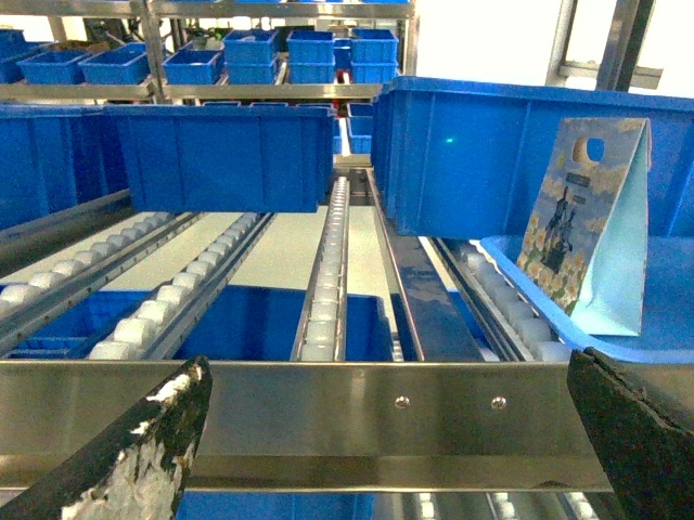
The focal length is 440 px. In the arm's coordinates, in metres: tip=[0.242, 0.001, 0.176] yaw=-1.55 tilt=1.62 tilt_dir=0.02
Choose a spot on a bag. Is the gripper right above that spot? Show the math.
Bag: pixel (588, 222)
Where the gripper would land: below the picture
Error right in the picture ≈ 0.164 m
Error up in the picture ≈ 0.222 m
Picture right, in the arm's axes = (cos(yaw), sin(yaw)) = (cos(-1.55), sin(-1.55)) = (0.021, -1.000)
Picture up, in the arm's axes = (-sin(yaw), cos(yaw)) = (1.000, 0.021)
Move = error right * picture right + error up * picture up = 0.164 * (0.021, -1.000) + 0.222 * (1.000, 0.021) = (0.225, -0.159) m
Target = tip + move = (0.242, 0.001) + (0.225, -0.159) = (0.467, -0.158) m
Length of the move = sqrt(0.225^2 + (-0.159)^2) = 0.276 m
Lined up (within 0.02 m)? 0.276 >= 0.02, so no
